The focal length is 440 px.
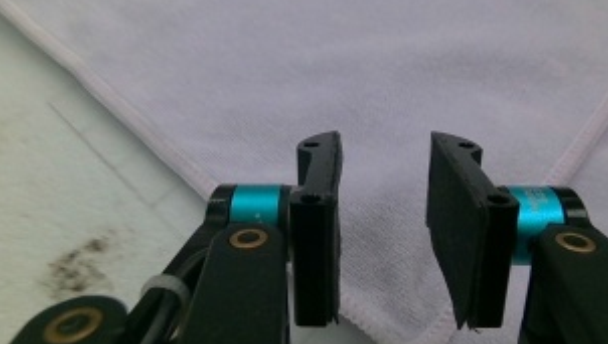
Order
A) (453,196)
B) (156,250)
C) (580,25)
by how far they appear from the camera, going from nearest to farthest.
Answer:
(453,196), (156,250), (580,25)

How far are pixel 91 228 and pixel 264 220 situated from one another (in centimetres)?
10.0

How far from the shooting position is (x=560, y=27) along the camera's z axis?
201 millimetres

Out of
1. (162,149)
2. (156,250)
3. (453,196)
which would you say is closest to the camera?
(453,196)

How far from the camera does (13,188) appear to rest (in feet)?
0.549

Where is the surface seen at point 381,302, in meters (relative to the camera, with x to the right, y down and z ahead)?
(0.025, 0.041, 0.139)

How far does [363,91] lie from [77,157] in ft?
0.376

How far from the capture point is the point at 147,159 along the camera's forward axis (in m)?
0.171

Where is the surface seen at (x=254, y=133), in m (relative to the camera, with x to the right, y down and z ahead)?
(-0.019, -0.015, 0.175)

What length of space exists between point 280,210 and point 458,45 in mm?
151

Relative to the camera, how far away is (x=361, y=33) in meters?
0.201

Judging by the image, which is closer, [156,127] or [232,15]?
[156,127]

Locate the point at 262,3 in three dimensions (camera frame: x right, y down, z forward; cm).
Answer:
(-2.0, -8.4, 21.5)

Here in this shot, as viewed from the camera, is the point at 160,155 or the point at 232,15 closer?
the point at 160,155

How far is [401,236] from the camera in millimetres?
148

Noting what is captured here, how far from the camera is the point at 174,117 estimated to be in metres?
0.181

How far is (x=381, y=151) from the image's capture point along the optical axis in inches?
6.57

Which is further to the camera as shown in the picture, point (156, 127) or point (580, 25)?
point (580, 25)

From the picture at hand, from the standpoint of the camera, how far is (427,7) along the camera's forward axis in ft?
0.687

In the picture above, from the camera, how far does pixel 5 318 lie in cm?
14.4

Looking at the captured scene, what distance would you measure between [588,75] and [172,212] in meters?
0.185

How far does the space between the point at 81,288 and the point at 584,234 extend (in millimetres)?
143

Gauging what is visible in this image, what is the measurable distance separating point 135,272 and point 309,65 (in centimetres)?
10.7
